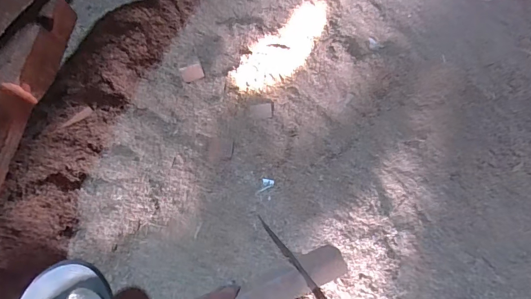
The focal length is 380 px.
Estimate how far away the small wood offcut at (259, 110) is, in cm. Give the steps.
Edges: (249, 110), (272, 110)
Actual size ~ 4.1 cm
Apparent size = 272 - 249 = 23 px
Distance from the camera = focal length * actual size / apparent size = 380 * 4.1 / 23 = 67.7 cm
